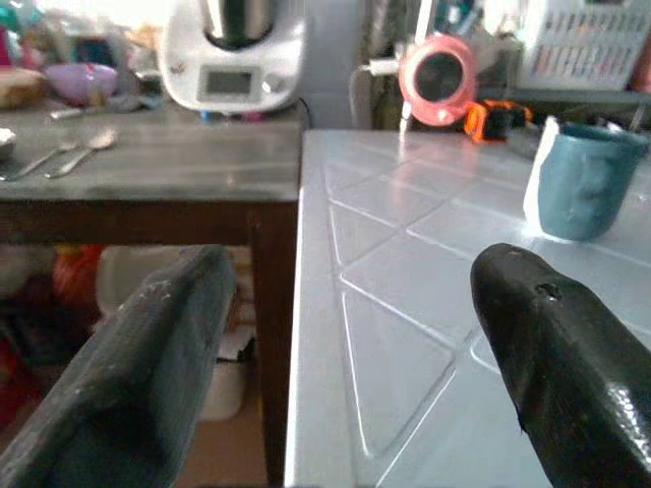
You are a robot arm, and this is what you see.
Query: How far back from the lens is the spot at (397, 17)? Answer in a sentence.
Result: The distance between the lens and the spot at (397, 17) is 841 millimetres.
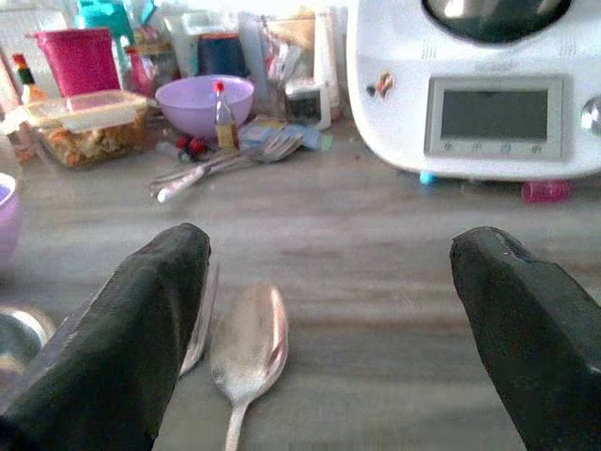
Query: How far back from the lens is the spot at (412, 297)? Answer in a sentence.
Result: The distance between the lens and the spot at (412, 297) is 226 millimetres.
